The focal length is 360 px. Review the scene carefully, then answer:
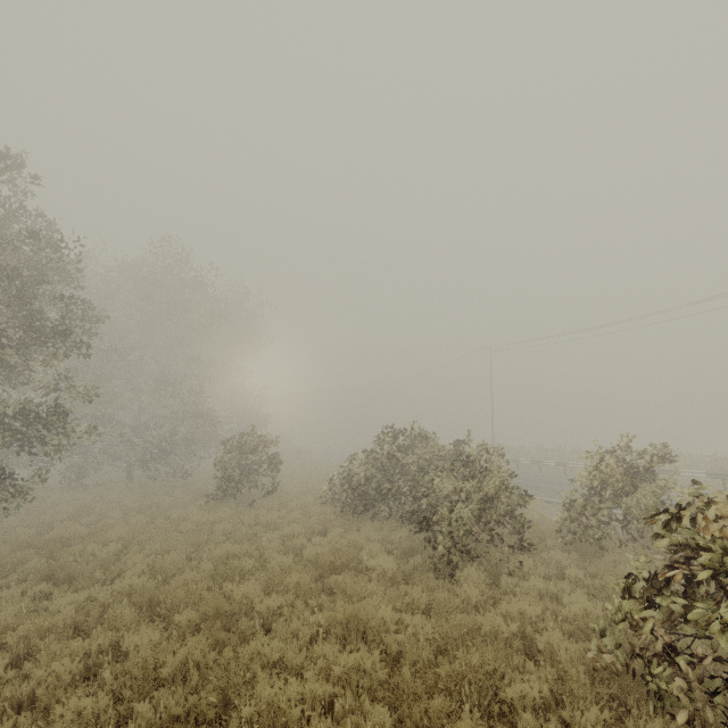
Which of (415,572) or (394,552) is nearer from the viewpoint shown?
(415,572)

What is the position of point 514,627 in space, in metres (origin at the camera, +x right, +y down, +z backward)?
(2.27, 3.96, -5.48)

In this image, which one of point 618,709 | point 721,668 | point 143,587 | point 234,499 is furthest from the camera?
point 234,499

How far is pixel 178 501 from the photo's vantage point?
56.1 feet

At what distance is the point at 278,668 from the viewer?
4.96 meters

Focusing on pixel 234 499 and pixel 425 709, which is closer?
pixel 425 709

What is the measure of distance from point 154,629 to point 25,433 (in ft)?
29.4

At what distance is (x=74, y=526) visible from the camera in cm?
1189

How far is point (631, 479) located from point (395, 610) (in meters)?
6.39

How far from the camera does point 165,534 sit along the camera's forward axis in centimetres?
1188

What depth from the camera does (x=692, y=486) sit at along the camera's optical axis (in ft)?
28.0

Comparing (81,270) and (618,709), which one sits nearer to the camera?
(618,709)

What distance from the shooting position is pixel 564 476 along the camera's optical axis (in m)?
23.2

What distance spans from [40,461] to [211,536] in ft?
51.1

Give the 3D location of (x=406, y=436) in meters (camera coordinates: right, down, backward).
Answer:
(1.54, 2.62, -13.18)

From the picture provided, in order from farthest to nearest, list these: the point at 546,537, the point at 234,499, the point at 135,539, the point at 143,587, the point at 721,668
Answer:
the point at 234,499
the point at 135,539
the point at 546,537
the point at 143,587
the point at 721,668

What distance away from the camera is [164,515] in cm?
1425

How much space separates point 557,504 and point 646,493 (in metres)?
8.30

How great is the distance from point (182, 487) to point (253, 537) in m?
14.1

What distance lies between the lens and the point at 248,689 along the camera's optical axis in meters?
4.64

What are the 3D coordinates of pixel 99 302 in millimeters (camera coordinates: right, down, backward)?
(-18232, -4274, -25094)

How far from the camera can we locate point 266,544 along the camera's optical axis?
10.5 m
